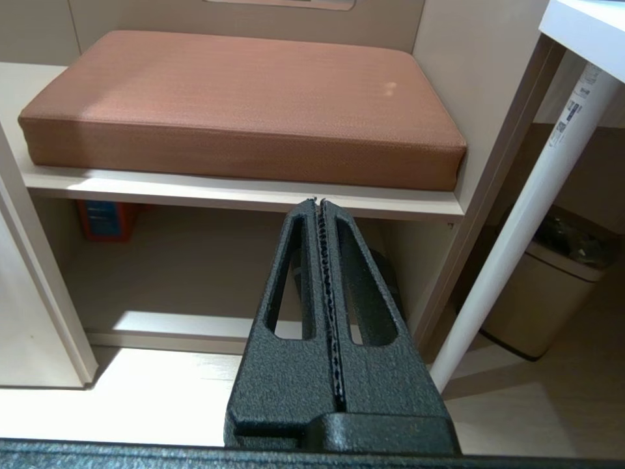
farther from camera (the bin at pixel (545,296) vs the bench cushion at pixel (249,98)): bin
measured depth of the spot at (93,409) (cm): 79
the spot at (84,234) depth (from camera) (cm): 100
depth of the spot at (48,417) (cm): 76
nearer the camera, the spot at (211,363) or the spot at (470,244): spot at (470,244)
the spot at (499,303) camera depth (cm): 97
